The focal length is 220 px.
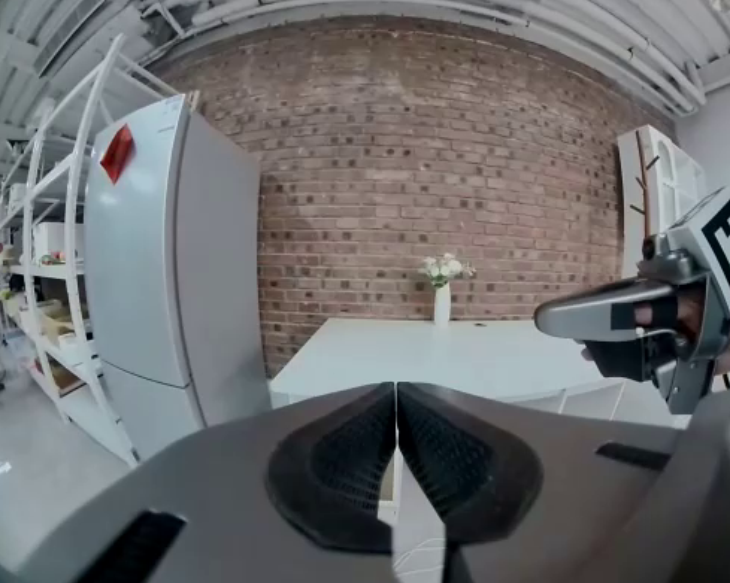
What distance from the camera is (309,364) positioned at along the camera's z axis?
693mm

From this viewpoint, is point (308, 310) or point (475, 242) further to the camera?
point (308, 310)

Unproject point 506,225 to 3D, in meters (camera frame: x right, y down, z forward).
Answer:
(0.722, -0.335, 0.986)

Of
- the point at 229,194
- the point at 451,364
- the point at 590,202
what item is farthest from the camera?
the point at 590,202

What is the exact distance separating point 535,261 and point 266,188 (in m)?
1.47

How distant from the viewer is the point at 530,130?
2.867ft

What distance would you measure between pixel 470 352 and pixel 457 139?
1021mm

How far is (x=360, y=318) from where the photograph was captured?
1136mm

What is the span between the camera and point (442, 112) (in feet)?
2.99

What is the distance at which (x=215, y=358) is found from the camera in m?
0.77

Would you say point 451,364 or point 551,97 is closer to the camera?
point 451,364

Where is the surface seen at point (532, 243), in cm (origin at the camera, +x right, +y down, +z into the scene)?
(88.5, -24.8, 98.7)

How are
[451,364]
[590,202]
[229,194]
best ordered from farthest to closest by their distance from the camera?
[590,202] → [229,194] → [451,364]

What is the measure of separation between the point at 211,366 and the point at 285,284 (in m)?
0.53

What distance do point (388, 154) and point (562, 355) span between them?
3.827 ft

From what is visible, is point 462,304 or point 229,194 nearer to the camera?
point 229,194

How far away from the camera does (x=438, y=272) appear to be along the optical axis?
903mm

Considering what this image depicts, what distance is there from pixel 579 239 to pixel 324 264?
4.812 ft

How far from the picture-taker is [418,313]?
43.57 inches

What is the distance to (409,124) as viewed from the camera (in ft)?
3.09

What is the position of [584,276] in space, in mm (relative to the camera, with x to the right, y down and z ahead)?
(1309, -68, 983)

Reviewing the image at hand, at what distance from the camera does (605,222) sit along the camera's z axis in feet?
2.99

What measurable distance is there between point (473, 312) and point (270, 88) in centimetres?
167.5
